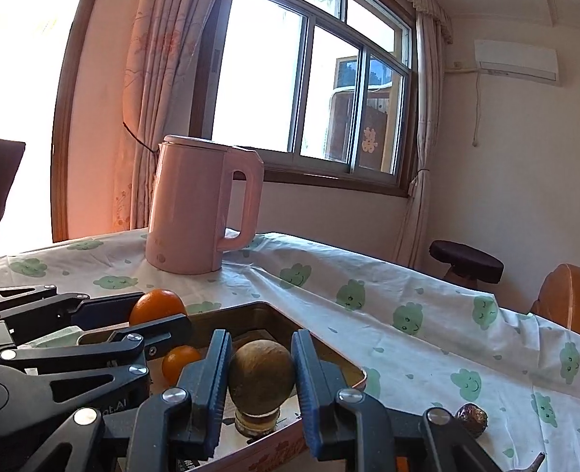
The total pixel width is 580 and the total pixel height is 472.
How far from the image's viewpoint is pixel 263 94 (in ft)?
4.539

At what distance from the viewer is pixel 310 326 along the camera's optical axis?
1.152ft

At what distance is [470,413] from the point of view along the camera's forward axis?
0.657 ft

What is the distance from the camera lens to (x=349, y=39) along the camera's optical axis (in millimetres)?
1619

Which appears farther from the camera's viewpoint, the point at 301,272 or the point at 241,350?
the point at 301,272

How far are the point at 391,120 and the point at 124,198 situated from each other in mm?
2018

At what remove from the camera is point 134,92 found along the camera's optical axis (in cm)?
83.9

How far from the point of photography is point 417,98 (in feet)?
6.853

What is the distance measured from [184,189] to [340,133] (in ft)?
5.265

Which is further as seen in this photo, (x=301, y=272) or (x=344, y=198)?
(x=344, y=198)

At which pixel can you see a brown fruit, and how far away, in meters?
(261, 372), 0.095 meters

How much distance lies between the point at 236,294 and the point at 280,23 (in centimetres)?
154.2

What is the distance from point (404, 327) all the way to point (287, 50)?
153.7 centimetres

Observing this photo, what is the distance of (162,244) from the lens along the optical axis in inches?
17.45

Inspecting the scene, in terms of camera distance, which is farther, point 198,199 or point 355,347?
point 198,199

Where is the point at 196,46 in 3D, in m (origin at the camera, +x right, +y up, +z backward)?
(-0.337, 0.752, -0.947)

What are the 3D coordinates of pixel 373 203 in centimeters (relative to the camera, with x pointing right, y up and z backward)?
(58.9, 23.0, -202.9)

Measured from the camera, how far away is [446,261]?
183.3cm

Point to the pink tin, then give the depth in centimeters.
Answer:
(255, 465), 14.1 centimeters
